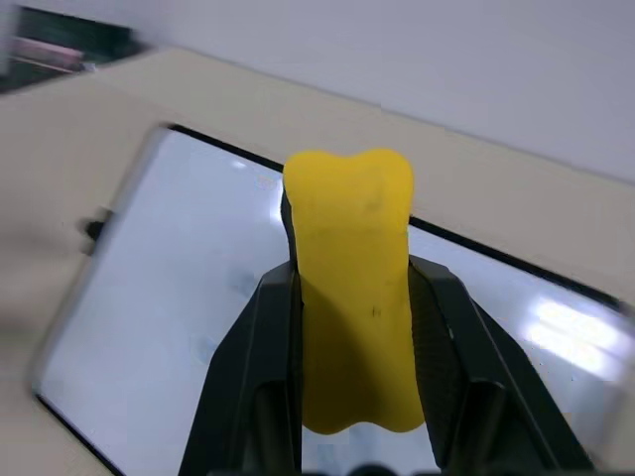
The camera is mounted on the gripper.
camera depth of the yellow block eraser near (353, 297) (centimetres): 9
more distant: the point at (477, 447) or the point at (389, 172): point at (389, 172)
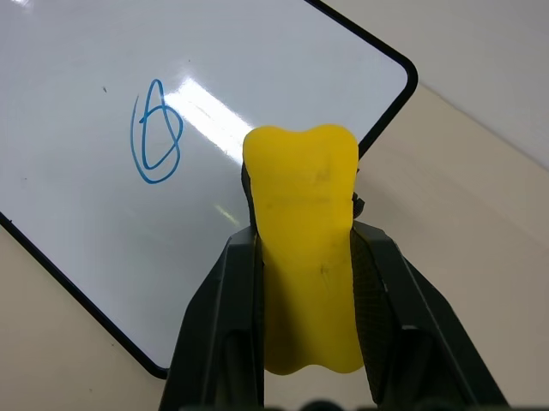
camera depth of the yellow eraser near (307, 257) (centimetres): 9
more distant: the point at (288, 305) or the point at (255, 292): point at (288, 305)
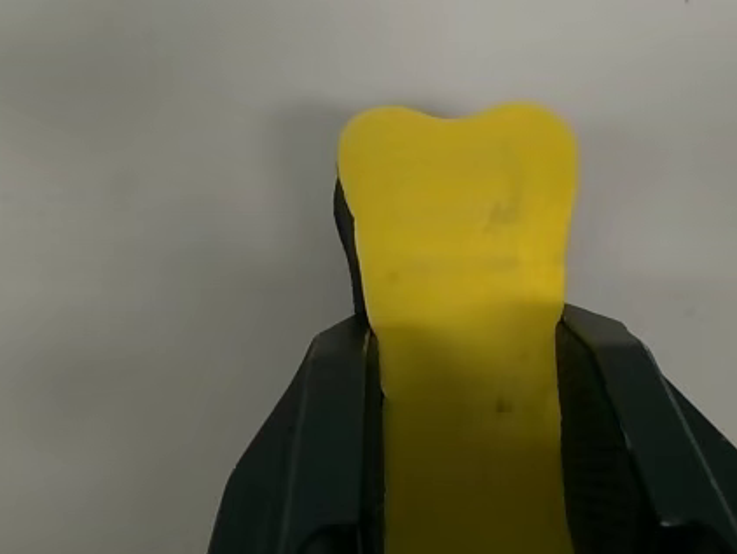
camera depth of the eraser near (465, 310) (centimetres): 9
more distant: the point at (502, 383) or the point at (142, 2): point at (142, 2)
